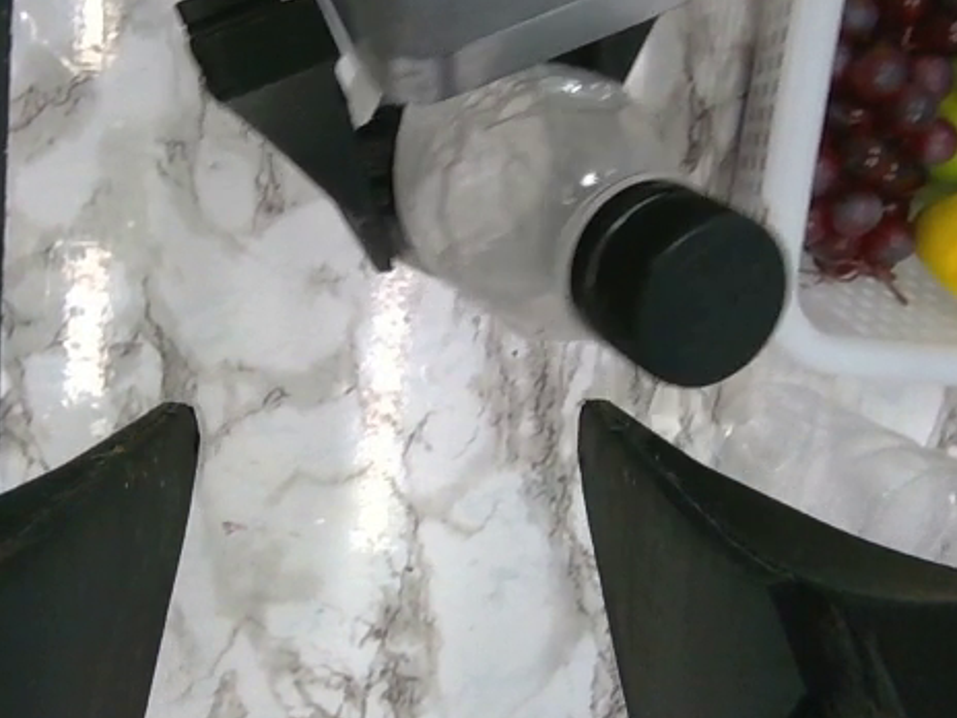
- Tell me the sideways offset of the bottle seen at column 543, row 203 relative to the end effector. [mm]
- 29 mm right.
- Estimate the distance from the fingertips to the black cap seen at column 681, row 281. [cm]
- 5.9 cm.
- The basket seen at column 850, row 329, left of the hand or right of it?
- Right.
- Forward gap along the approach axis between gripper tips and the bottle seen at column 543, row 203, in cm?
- 3.0 cm.
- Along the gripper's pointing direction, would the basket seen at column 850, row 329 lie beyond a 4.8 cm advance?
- Yes.
